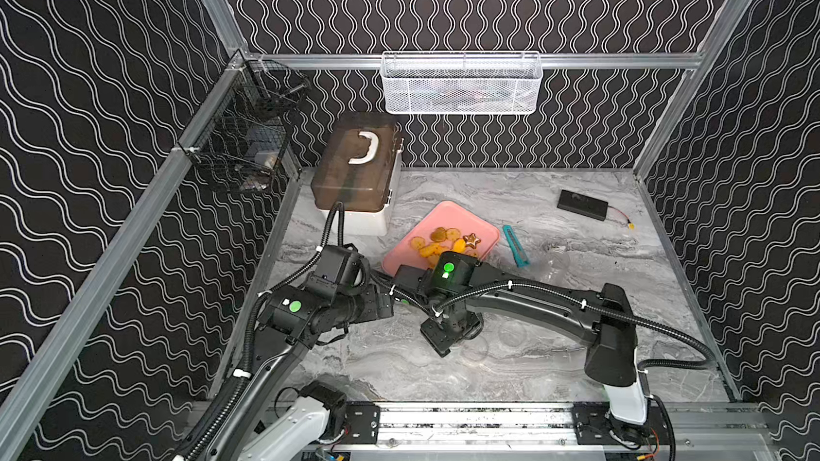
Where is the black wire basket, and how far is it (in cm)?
(239, 135), 95.6 cm
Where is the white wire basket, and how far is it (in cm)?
(446, 78), 60.8 cm
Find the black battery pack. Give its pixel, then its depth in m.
(572, 202), 1.120 m
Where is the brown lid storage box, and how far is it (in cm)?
(358, 163), 96.3 cm
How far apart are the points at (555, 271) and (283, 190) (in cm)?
90.2
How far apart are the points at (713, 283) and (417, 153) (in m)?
0.915
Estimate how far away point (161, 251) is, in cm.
68.8
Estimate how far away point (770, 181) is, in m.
0.744
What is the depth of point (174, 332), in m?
0.725
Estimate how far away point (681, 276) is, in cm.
103.9
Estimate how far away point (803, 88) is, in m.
0.675
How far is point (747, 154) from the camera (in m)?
0.803
